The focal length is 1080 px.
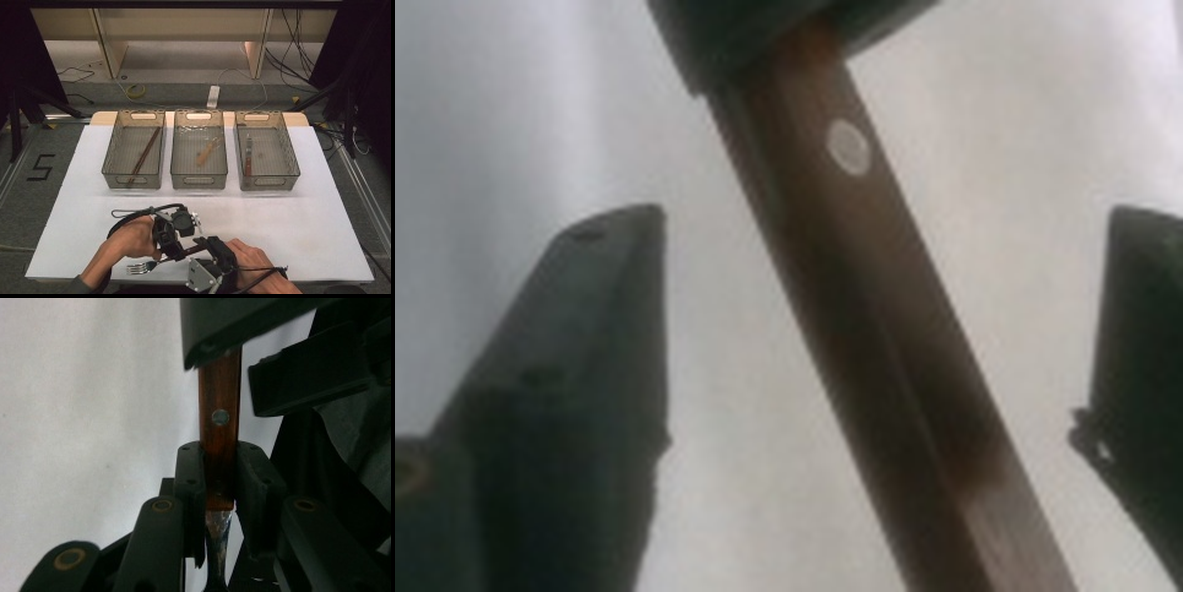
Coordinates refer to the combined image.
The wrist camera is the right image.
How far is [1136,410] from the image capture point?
0.296ft

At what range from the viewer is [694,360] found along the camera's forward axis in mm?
157

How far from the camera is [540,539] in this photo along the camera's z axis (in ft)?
0.227

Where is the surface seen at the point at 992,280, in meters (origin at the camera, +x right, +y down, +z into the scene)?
(0.038, -0.003, 0.202)

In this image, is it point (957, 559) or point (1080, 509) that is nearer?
point (957, 559)

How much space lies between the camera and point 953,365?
0.104 meters

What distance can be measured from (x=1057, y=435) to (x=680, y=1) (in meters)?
0.140

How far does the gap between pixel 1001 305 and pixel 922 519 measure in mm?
108

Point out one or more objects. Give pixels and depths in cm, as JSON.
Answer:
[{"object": "wooden-handled fork", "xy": [902, 365], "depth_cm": 10.0}]

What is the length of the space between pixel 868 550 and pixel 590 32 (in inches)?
3.55

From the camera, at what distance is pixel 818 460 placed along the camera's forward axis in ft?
0.555

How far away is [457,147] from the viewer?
138mm

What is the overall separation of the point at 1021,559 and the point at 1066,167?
0.136 meters

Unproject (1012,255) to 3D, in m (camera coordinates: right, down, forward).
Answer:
(0.043, -0.008, 0.207)

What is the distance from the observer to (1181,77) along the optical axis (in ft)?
0.845

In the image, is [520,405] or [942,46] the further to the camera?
[942,46]

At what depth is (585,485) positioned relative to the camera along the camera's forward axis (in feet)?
0.225
